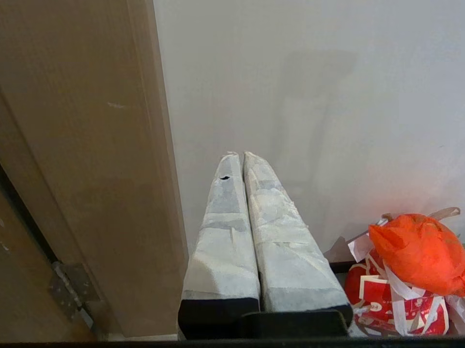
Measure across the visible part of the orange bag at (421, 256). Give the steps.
Physical size ≈ 19.1 cm
Endpoints: (412, 214), (430, 291)
Apparent size = √((430 − 412)² + (291 − 214)²) = 79 px
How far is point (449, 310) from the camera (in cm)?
78.7
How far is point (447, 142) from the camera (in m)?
0.689
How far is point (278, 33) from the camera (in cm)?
51.7
